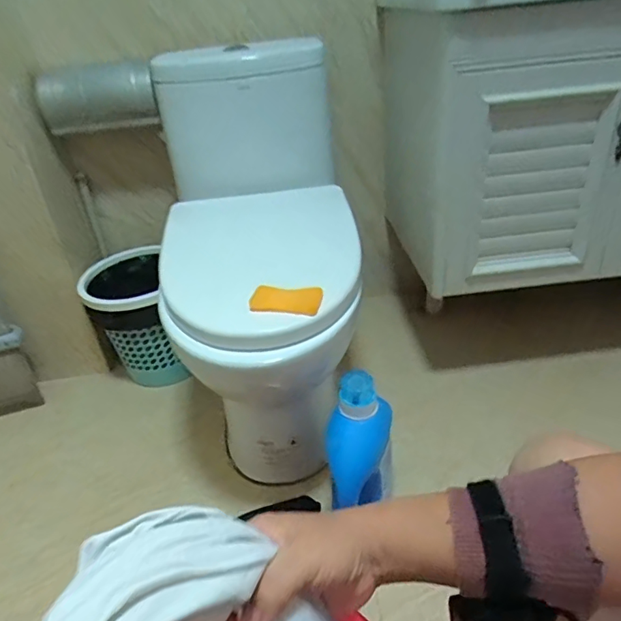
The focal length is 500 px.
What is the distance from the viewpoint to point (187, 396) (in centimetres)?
115.6

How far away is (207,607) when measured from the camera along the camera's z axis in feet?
0.949

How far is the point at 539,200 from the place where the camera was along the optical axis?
2.960 ft

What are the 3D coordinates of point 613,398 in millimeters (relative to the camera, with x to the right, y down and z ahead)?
(719, 210, 1188)

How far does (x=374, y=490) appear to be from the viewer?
0.765 metres

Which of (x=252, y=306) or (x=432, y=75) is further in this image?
(x=432, y=75)

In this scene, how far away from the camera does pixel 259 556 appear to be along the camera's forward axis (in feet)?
1.045

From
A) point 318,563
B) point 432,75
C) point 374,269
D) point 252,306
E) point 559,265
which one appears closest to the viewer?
point 318,563

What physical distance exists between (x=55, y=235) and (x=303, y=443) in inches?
26.72

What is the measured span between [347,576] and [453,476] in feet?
3.062

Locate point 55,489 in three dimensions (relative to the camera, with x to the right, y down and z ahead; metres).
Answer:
(-0.517, 0.363, 1.015)

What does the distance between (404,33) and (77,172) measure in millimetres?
803

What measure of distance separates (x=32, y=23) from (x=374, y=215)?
2.810 feet

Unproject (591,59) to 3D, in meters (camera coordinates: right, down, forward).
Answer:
(0.427, -0.382, 0.761)

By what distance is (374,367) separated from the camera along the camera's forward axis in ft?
3.904

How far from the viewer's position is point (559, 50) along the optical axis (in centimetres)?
75.7

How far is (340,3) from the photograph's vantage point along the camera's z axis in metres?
1.032

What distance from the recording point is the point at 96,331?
3.917 ft

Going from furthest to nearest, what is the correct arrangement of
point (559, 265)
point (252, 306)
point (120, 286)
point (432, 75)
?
point (120, 286) > point (559, 265) > point (432, 75) > point (252, 306)

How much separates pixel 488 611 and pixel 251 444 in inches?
24.48

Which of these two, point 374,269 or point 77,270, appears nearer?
point 77,270

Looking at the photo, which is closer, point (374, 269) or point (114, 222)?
point (114, 222)

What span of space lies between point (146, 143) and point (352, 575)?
3.585 ft
